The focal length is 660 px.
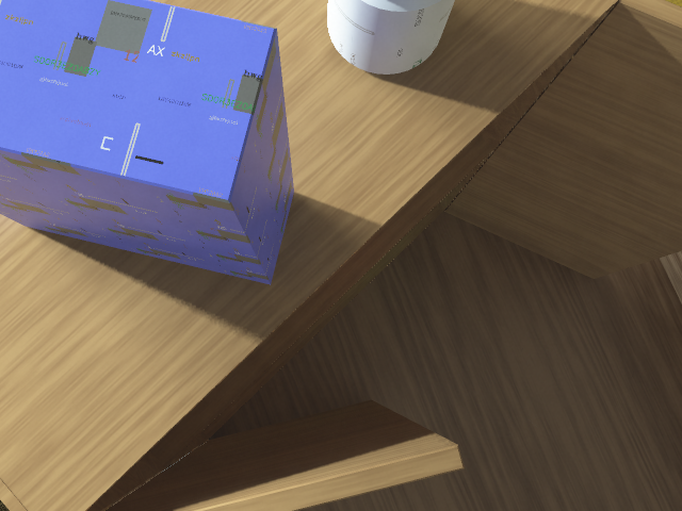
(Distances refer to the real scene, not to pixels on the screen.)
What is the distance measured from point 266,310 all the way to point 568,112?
35.6cm

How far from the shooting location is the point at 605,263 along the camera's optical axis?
92.9 centimetres

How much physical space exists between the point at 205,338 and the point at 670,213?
1.733 ft

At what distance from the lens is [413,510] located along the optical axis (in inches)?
37.43

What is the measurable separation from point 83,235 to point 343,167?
0.534 feet

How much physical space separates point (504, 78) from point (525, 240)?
22.87 inches

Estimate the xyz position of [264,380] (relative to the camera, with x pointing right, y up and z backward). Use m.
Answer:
(-0.112, -0.183, -0.965)

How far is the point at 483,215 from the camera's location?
96.4 cm

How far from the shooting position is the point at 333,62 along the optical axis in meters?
0.43

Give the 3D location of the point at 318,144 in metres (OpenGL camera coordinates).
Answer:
(-0.015, 0.071, -0.421)

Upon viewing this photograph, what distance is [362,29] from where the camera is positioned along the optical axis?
14.83 inches

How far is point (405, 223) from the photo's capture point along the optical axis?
71.4 centimetres

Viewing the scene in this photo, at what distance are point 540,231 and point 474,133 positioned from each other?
0.53m

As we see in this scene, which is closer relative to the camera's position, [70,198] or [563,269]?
[70,198]

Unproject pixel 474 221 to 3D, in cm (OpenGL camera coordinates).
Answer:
(20.0, 5.0, -100.8)

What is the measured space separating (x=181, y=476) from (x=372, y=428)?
0.17m

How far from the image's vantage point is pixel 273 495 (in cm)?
38.4

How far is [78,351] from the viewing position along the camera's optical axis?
0.39 m

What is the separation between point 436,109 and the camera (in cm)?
42.8
